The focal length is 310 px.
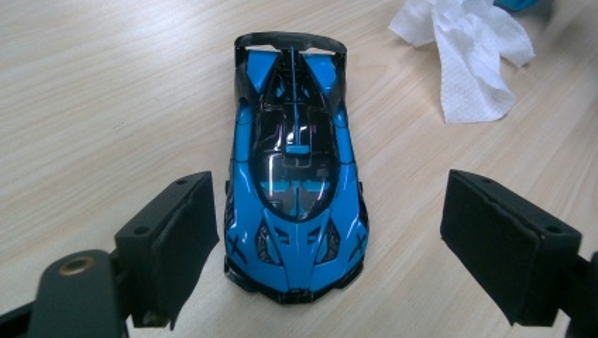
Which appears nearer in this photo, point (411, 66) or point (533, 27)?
point (411, 66)

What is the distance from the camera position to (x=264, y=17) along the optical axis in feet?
0.809

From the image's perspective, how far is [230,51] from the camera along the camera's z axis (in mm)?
222

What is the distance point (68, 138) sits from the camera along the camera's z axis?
0.560 ft

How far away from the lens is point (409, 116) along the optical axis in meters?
0.213

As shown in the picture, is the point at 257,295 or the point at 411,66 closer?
the point at 257,295

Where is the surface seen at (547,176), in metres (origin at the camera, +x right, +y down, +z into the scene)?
(0.166, 0.005, 0.202)

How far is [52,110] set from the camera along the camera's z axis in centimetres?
17.9

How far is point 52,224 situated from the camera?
0.482 feet

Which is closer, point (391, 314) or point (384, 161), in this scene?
point (391, 314)

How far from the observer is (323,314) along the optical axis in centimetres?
14.3

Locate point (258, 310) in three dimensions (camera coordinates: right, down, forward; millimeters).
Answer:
(-19, 65, 140)

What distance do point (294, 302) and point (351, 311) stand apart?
0.098 ft

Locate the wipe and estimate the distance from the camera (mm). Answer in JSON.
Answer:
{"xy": [466, 54], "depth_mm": 223}

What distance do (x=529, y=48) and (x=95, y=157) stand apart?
0.326 metres

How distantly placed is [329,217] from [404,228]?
0.053 metres

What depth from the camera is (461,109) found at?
0.216 meters

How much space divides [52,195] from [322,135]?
0.462ft
